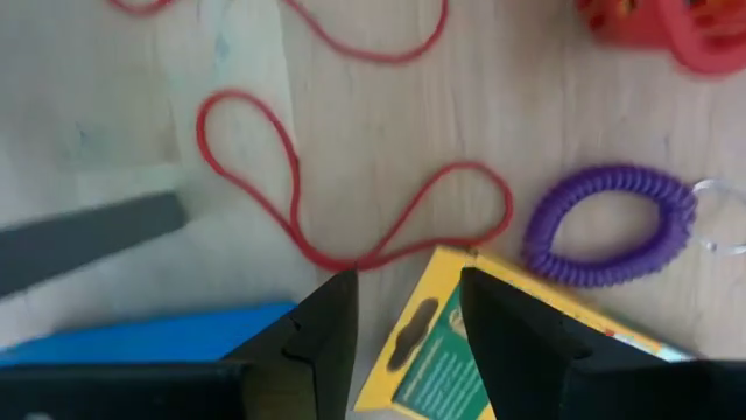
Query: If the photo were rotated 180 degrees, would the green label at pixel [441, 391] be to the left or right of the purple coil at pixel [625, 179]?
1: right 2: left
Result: 1
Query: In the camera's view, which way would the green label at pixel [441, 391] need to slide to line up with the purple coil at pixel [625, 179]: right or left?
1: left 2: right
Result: 2
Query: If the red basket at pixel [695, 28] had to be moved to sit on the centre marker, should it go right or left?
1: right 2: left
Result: 2
